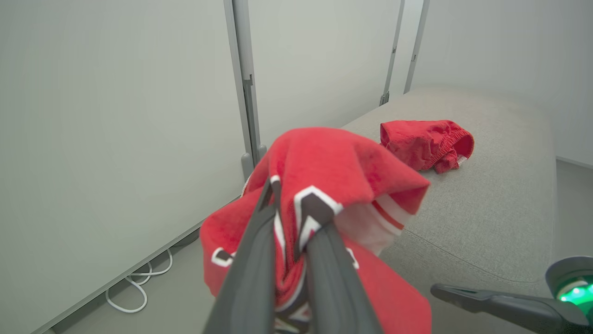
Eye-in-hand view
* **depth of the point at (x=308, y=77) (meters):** 0.915
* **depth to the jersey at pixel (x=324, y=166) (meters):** 0.078
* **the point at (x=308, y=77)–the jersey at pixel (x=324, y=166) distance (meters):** 0.905
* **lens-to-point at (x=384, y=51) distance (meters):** 1.304
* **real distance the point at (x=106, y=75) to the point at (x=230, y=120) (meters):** 0.326
